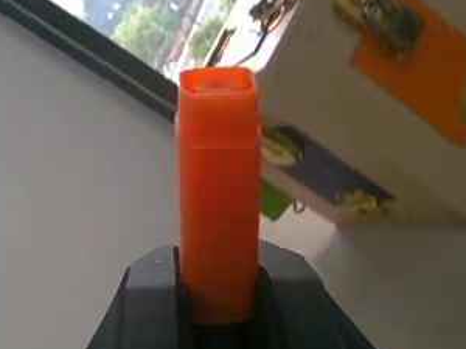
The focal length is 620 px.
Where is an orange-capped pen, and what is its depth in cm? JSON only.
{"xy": [219, 140], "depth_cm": 8.0}
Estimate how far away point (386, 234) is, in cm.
34.8
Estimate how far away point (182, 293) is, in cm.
8.3
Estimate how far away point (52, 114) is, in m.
0.56
